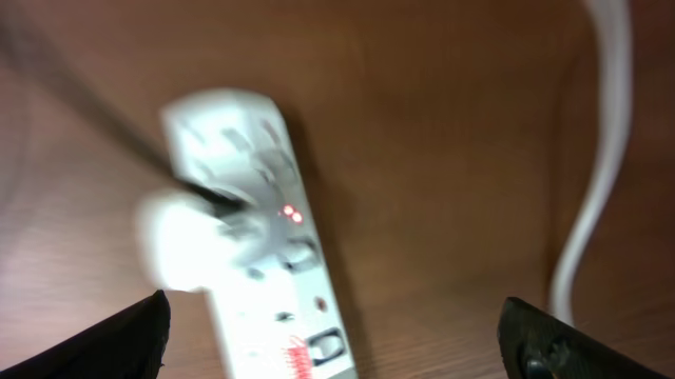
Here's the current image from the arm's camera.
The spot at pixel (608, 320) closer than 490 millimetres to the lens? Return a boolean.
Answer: true
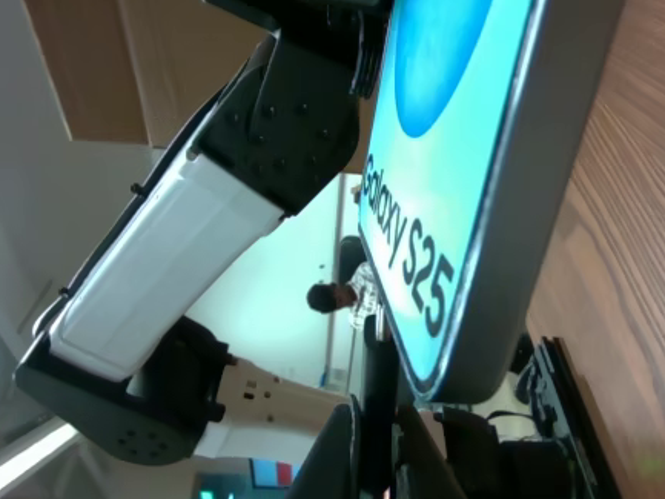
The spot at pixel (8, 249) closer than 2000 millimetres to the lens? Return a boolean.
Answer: false
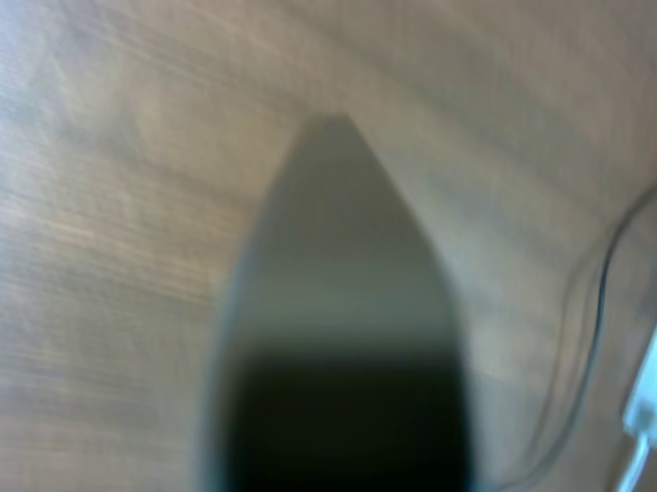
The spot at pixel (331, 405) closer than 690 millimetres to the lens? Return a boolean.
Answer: true
